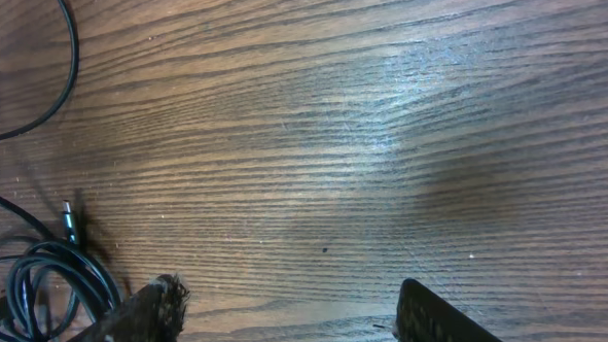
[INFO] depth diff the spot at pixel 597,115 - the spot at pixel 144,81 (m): -0.063
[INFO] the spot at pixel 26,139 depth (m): 0.222
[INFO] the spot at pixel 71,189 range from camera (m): 0.212
